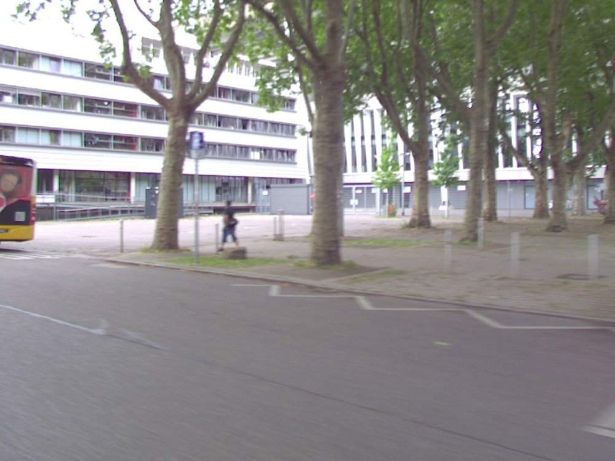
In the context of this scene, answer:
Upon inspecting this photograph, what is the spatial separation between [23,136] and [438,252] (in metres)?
41.0

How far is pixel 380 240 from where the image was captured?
79.3 feet

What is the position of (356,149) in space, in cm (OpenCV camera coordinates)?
(622, -993, 7646)

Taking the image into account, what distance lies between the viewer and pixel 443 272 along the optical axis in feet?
44.3

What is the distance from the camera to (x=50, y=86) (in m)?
49.8

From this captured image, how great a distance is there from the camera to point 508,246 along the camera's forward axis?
1873 cm

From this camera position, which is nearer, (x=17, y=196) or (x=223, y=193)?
(x=17, y=196)

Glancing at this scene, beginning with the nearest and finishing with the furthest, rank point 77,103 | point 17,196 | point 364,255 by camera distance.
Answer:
1. point 364,255
2. point 17,196
3. point 77,103

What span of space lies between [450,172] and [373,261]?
1146 inches

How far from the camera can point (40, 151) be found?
163ft

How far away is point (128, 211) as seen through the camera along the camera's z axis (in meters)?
53.6

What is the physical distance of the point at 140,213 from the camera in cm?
5448

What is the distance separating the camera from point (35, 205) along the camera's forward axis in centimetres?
2035

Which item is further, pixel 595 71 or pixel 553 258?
pixel 595 71

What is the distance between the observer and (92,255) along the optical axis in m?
20.2

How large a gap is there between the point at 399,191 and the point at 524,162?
13.0 meters

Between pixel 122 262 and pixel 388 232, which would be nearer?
pixel 122 262

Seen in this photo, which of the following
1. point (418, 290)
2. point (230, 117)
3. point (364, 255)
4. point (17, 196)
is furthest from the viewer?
point (230, 117)

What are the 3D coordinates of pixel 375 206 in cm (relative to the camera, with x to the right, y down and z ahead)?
(874, -302, 7828)

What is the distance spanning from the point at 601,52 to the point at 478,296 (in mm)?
24121

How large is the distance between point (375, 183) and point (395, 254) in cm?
5844

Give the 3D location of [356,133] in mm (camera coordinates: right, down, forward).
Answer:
(6196, -11784, 76349)

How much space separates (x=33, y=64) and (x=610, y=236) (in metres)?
44.8
